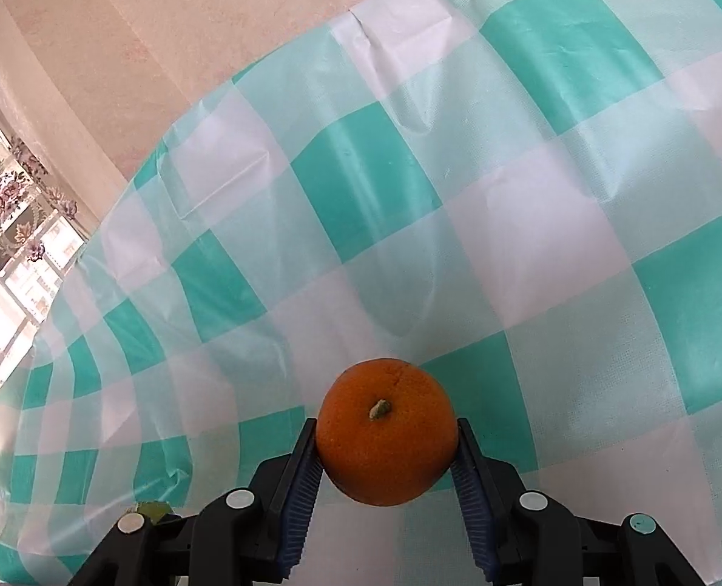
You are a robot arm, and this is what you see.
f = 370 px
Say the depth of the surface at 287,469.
8.9 cm.

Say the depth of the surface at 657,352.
9.3 cm.

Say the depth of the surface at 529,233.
13.2 cm.

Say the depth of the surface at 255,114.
16.7 cm.

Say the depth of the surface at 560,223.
12.5 cm.

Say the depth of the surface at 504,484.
7.9 cm.

